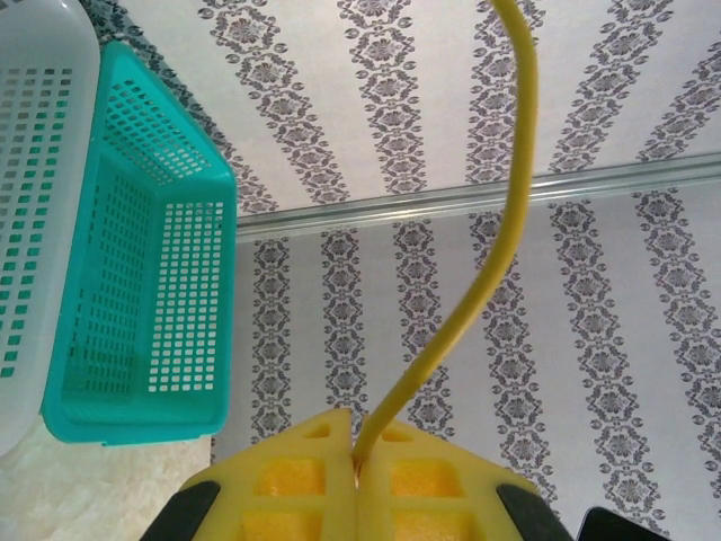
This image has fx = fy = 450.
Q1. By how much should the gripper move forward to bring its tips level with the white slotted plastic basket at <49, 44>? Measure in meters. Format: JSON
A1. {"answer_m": 0.33}

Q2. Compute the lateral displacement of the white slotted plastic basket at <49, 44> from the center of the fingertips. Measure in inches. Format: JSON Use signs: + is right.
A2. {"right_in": -10}

